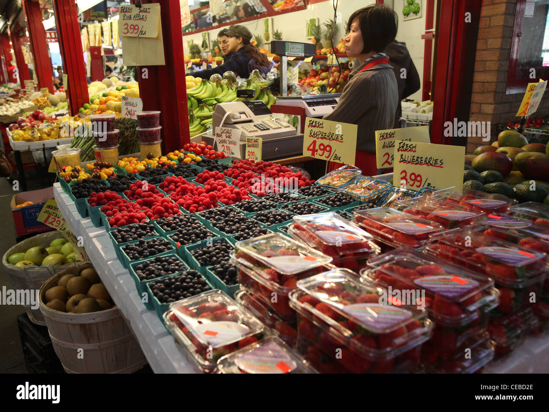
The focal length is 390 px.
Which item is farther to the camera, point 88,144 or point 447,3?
point 88,144

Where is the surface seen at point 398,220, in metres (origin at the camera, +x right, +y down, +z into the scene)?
(0.45, 0.05, 1.41)

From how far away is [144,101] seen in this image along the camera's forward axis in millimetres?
3442

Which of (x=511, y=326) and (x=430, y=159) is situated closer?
(x=511, y=326)

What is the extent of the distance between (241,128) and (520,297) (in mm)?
2616

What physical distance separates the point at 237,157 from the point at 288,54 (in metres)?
1.27

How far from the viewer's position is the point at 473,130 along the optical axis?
12.0ft

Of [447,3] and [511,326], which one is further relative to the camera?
[447,3]

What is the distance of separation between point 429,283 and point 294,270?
35cm

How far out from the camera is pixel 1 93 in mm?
12217

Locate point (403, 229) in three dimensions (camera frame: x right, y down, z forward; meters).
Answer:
(0.44, 0.08, 1.32)

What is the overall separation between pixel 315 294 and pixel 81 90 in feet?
18.5

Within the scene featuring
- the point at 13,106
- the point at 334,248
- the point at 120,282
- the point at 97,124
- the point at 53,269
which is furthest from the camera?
the point at 13,106

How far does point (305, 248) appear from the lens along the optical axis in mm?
1252

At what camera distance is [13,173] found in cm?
766

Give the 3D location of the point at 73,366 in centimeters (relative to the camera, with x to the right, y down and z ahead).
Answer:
(-106, 85, 204)

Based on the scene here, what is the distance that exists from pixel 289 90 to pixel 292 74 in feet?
3.54

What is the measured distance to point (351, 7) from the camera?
23.7 feet

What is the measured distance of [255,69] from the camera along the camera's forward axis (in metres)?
5.02

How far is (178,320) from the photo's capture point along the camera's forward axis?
1.12 m

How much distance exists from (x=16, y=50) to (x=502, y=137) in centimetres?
1901

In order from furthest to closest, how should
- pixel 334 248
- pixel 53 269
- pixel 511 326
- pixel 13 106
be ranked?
1. pixel 13 106
2. pixel 53 269
3. pixel 334 248
4. pixel 511 326

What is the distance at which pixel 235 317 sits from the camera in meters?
1.09
